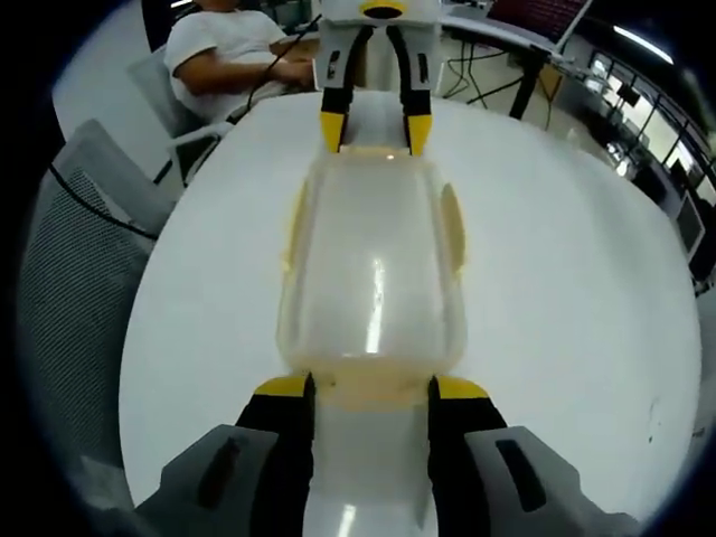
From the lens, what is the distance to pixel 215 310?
139 mm

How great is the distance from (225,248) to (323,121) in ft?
0.428

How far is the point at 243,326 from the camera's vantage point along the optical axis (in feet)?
0.444

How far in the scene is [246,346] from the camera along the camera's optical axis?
0.130 metres

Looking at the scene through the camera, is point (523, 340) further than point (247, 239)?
No

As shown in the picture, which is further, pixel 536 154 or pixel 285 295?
pixel 536 154

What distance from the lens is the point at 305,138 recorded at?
8.75 inches

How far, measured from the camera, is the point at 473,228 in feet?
0.551

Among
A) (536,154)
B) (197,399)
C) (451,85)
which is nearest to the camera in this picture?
(197,399)

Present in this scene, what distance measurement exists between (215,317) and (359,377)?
106 mm

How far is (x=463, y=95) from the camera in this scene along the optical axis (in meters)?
0.578

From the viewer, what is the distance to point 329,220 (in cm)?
16.3

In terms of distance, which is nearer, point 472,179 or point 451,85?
point 472,179

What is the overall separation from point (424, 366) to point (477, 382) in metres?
0.037

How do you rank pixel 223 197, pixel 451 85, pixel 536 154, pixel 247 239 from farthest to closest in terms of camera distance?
1. pixel 451 85
2. pixel 536 154
3. pixel 223 197
4. pixel 247 239

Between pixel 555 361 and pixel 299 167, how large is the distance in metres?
0.268

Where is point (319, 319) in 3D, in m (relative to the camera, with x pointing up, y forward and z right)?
(-0.027, 0.134, -0.028)

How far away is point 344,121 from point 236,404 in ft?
0.726

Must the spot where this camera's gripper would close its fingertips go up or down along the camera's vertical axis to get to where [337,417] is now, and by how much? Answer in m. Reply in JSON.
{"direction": "down", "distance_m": 0.025}

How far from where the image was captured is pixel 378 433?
0.109 m

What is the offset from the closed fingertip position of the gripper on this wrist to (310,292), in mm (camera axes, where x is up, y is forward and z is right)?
(43, 13, -46)

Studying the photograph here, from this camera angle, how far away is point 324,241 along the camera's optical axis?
155 mm

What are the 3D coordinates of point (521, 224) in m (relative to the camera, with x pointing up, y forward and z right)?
(0.042, 0.172, 0.135)

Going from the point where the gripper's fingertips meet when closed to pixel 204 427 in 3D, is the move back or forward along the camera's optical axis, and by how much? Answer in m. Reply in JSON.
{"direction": "back", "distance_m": 0.025}

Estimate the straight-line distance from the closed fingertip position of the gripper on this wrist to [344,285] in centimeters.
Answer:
5.6

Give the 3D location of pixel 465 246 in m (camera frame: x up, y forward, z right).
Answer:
(0.018, 0.158, 0.070)

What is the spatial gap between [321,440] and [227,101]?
0.752 m
